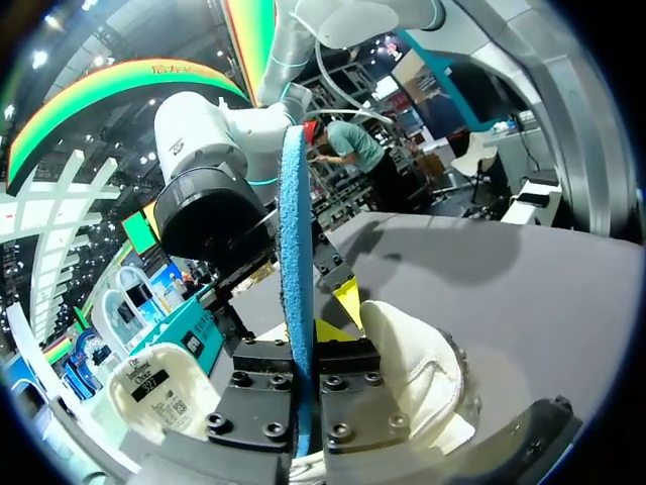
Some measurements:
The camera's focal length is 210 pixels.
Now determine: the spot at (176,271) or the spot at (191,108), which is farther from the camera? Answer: The spot at (176,271) is the farther one.
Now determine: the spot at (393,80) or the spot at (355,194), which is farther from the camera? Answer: The spot at (393,80) is the farther one.
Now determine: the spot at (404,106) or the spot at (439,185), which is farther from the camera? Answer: The spot at (404,106) is the farther one.
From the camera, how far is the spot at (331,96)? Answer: Roughly 2.04 m from the viewpoint.
